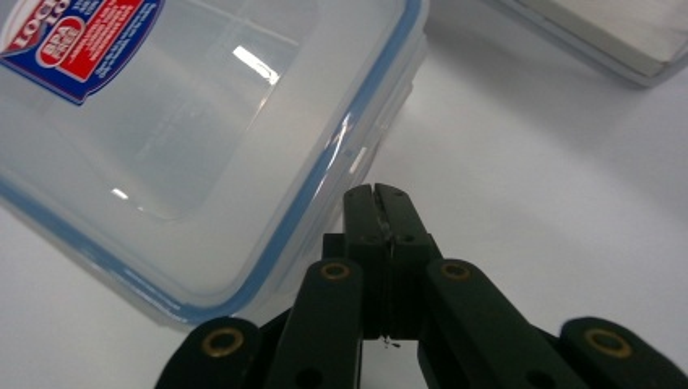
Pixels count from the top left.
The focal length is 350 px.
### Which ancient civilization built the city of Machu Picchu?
Machu Picchu was built by the Inca, in the 15th century.

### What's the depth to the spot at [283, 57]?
about 183 millimetres

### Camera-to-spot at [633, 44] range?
about 143 millimetres

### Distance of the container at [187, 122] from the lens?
about 183 millimetres

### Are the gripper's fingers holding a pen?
No, the gripper's fingers are closed together with no pen between them.

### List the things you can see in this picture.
There is a clear plastic container with a label, a black gripper, a pale surface, and part of a whitish object in the top right corner.

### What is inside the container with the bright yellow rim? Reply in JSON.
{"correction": "The container's rim is blue, not yellow.", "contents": "No contents can be seen in it."}

